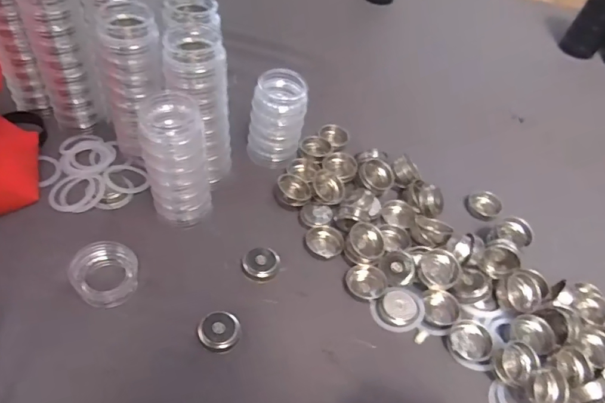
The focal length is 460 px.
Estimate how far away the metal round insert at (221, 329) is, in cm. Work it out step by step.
Edge pixels: (196, 331), (241, 331)
Real span ≈ 4.6 cm
Apparent span = 241 − 196 = 45 px
Distance = focal length × real span ÷ apparent span = 460 × 4.6 ÷ 45 = 47.0 cm
